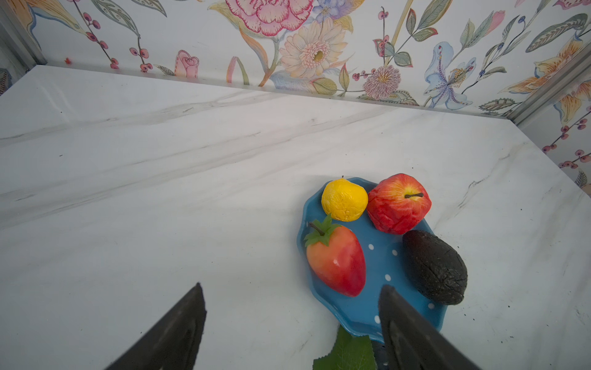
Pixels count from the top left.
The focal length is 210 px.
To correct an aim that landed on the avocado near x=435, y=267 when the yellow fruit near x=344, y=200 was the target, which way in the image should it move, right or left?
left

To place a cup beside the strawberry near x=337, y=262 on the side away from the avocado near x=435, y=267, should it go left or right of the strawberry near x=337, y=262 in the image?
left

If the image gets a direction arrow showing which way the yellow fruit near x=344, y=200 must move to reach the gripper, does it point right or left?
left

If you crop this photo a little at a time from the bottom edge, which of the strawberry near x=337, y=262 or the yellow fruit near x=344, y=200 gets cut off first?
the strawberry

